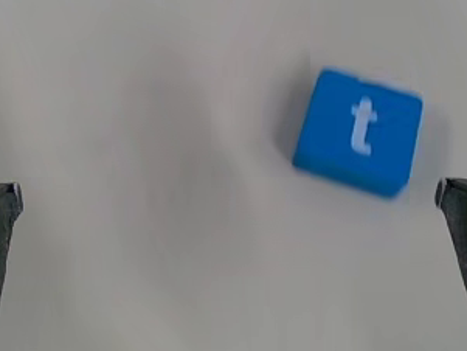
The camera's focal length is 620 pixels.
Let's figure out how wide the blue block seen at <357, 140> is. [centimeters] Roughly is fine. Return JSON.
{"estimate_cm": 3}

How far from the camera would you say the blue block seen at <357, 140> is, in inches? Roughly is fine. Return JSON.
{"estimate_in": 7}

